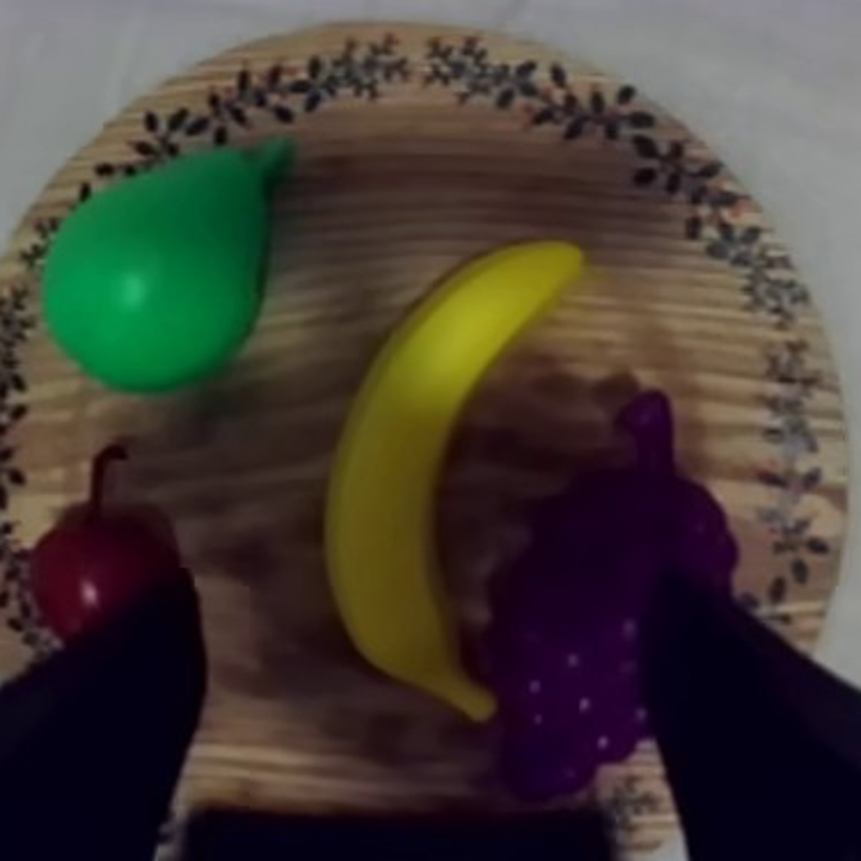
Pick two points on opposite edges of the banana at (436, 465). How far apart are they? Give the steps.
Physical size ≈ 12.7 cm
Opposite edges: (395, 677), (477, 259)
Size in pixels = √((477 - 395)² + (677 - 259)²) = 426 px
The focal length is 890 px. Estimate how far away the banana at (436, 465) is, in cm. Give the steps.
Depth = focal length · physical size / size in pixels = 890 · 12.7 / 426 = 26.5 cm
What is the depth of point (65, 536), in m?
0.25
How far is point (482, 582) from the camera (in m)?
0.28
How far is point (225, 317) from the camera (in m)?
0.25
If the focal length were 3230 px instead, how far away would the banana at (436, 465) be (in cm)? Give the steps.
Depth = focal length · physical size / size in pixels = 3230 · 12.7 / 426 = 96.3 cm
